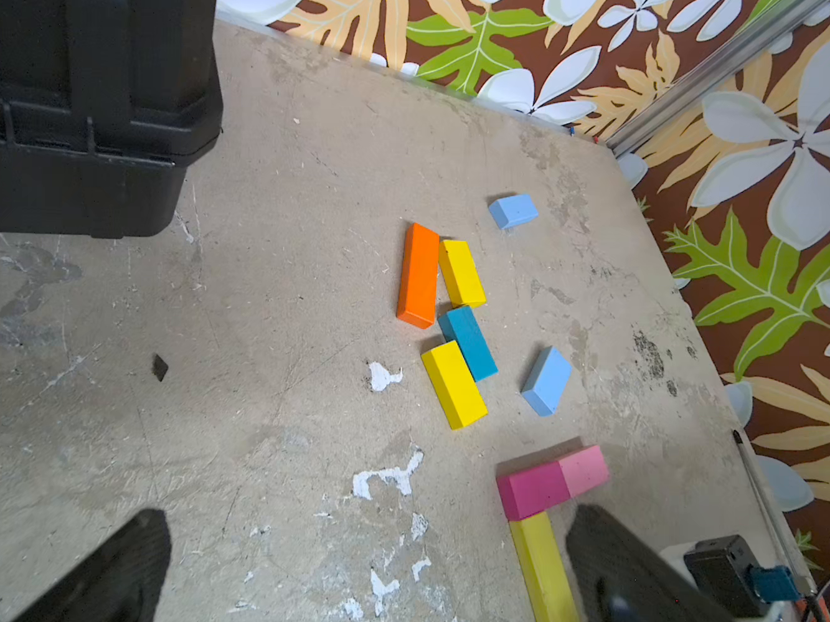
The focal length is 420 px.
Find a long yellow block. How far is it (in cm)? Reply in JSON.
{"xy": [461, 276], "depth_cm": 38.1}
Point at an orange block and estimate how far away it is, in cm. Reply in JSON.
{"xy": [419, 268], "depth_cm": 36.1}
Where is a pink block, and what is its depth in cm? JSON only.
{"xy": [536, 489], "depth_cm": 32.7}
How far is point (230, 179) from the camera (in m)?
0.32
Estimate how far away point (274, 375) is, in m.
0.28
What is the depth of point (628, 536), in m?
0.08
